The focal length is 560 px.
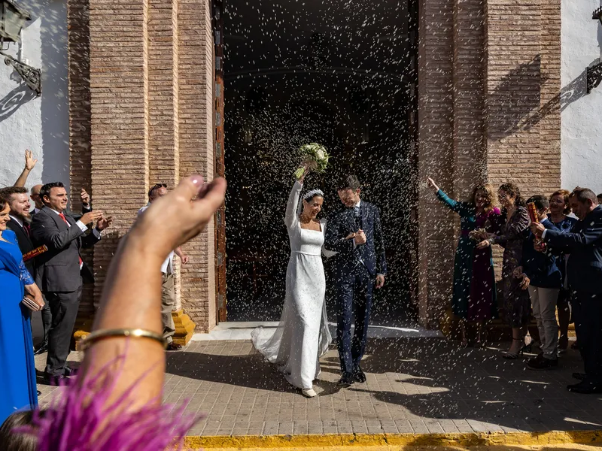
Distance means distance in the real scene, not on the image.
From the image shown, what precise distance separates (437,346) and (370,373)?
1.56 metres

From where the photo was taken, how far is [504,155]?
802cm

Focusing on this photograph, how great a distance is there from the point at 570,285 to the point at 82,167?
6.74 meters

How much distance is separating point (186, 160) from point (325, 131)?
8.51 m

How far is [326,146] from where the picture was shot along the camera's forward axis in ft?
53.9

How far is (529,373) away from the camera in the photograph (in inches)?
251

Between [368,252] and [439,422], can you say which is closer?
[439,422]

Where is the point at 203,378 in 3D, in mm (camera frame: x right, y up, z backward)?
(-1122, -1765, -6433)

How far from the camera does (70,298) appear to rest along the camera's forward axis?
21.0 ft

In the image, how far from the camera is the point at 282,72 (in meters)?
15.0

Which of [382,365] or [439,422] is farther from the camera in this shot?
[382,365]

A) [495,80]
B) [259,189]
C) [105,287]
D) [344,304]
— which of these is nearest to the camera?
[105,287]

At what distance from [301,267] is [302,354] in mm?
904

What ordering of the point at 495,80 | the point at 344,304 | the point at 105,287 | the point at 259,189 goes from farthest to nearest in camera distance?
the point at 259,189 → the point at 495,80 → the point at 344,304 → the point at 105,287

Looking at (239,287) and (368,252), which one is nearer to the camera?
(368,252)

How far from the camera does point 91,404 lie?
2.21 ft

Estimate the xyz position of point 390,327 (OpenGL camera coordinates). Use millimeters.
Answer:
(1461, -1656, -9005)

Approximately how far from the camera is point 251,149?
15513 millimetres

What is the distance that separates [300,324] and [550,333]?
3.05 meters

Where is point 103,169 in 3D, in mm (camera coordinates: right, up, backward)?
(-2823, 801, -8009)

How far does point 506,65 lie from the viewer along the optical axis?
801 cm

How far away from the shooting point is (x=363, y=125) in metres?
16.2

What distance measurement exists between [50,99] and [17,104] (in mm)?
507
